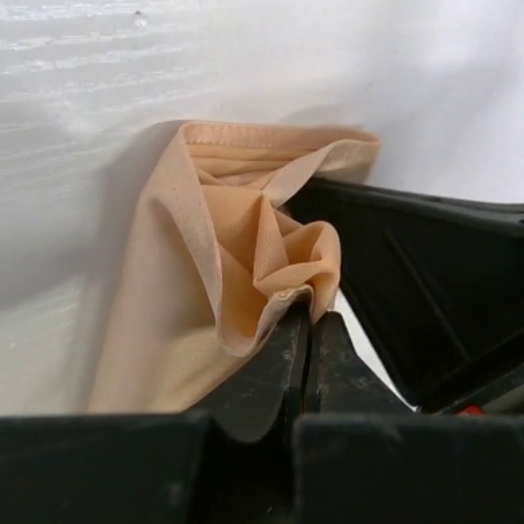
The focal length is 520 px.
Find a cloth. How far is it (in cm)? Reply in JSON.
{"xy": [217, 261], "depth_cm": 13.6}
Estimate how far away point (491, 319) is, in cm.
16.0
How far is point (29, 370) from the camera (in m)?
0.14
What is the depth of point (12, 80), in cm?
11.0
